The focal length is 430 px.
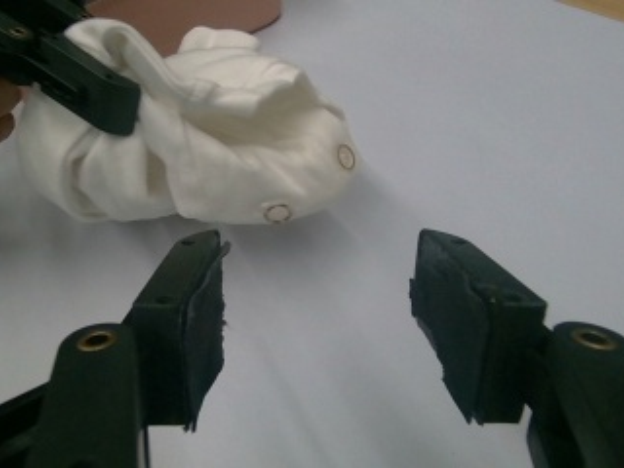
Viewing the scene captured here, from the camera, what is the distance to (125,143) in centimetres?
16.6

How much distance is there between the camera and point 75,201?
0.584 ft

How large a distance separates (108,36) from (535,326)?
16.7 cm

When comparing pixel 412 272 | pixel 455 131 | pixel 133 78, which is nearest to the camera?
pixel 133 78

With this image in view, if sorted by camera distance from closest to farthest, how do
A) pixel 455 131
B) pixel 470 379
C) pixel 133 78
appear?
pixel 470 379
pixel 133 78
pixel 455 131

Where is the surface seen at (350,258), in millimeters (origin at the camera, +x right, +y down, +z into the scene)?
(19, 12, 220)

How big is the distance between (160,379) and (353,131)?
239 mm

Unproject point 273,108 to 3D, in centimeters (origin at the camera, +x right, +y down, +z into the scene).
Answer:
(-1.6, -5.3, 17.9)

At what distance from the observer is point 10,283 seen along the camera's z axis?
241 mm

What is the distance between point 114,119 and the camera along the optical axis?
157mm

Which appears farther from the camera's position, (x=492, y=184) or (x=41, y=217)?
(x=41, y=217)

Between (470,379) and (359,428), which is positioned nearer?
(470,379)

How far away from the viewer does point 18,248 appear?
0.259 m

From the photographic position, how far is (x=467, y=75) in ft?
0.997

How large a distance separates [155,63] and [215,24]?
23.7 cm

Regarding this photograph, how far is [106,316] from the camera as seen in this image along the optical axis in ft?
0.713

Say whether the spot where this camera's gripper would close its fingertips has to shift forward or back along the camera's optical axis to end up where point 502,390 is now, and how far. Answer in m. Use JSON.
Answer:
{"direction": "back", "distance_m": 0.038}

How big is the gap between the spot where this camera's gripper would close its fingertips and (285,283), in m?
0.106

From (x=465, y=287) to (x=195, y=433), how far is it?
14.3 cm

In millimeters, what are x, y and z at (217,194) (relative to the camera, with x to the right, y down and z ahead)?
(-39, -16, 171)

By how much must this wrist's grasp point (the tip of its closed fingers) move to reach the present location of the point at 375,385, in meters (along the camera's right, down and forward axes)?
(0.025, 0.056, 0.066)

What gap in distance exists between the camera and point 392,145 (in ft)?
0.882

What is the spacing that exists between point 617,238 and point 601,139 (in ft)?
0.237

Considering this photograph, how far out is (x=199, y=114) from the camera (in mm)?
169

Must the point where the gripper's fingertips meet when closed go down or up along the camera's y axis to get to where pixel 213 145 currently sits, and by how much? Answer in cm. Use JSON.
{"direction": "up", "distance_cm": 4.2}

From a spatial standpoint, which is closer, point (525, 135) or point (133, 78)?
point (133, 78)

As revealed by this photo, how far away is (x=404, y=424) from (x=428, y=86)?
22.7 cm
